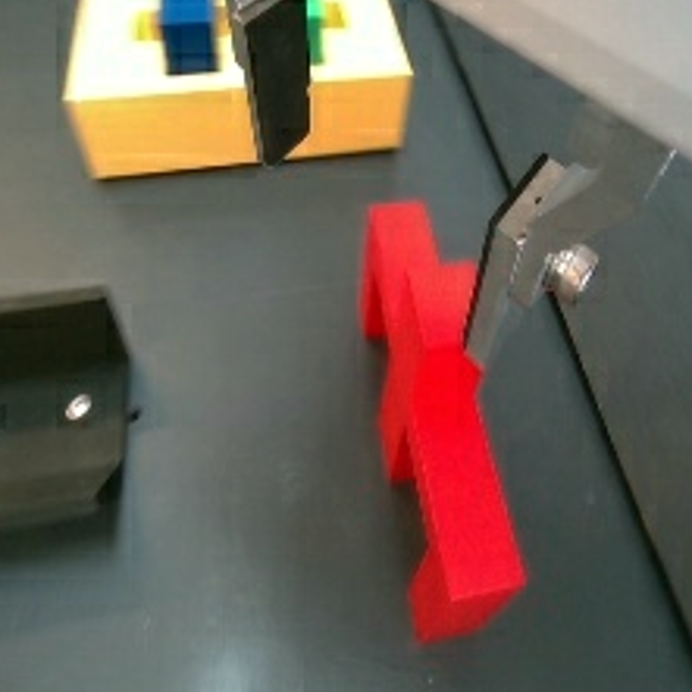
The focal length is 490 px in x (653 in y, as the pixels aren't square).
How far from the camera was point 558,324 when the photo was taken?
326 millimetres

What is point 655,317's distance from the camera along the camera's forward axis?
0.911 feet

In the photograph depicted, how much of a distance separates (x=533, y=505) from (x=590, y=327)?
9.5 centimetres

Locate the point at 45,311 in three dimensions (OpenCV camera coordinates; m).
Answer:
(-0.154, -0.013, 0.249)

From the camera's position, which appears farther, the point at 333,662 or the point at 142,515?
the point at 142,515

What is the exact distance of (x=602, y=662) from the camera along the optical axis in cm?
23.9

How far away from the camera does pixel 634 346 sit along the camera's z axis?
0.930 ft

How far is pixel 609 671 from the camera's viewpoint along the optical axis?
0.780ft

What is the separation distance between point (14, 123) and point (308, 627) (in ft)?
1.181

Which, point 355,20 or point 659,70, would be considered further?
point 355,20

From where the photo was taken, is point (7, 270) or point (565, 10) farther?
point (7, 270)

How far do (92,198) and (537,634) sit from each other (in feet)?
1.143

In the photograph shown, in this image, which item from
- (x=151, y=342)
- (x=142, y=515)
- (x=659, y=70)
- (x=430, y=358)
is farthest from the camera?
(x=151, y=342)

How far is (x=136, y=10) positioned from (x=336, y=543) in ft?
1.052

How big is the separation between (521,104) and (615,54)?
353mm

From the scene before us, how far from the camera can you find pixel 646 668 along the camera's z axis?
9.42 inches

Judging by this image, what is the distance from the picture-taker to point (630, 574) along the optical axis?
259 mm

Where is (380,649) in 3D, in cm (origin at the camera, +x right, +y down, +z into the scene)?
(1.7, 10.9, 23.5)

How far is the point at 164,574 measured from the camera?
0.243 m

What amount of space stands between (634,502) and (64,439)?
12.46 inches

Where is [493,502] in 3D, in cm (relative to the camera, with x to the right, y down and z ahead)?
(6.0, 4.8, 19.9)

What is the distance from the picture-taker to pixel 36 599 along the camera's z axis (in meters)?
0.234

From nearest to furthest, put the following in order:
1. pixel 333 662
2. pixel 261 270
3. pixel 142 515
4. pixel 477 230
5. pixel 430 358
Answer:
pixel 430 358 < pixel 333 662 < pixel 142 515 < pixel 261 270 < pixel 477 230
